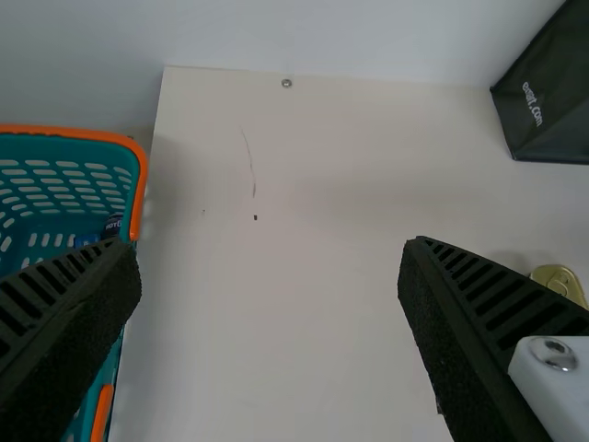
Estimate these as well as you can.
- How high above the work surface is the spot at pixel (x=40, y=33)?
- Roughly 44mm
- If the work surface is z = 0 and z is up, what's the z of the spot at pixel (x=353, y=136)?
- Roughly 0mm
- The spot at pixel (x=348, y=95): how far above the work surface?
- Roughly 0mm
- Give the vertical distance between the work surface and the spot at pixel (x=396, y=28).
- Roughly 85mm
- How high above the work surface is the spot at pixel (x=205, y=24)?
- Roughly 72mm
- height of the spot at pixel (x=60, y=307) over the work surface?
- Roughly 299mm
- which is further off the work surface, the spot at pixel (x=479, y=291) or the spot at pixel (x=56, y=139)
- The spot at pixel (x=479, y=291)
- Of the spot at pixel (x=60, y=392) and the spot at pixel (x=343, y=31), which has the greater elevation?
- The spot at pixel (x=60, y=392)
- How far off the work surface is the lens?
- Roughly 387mm
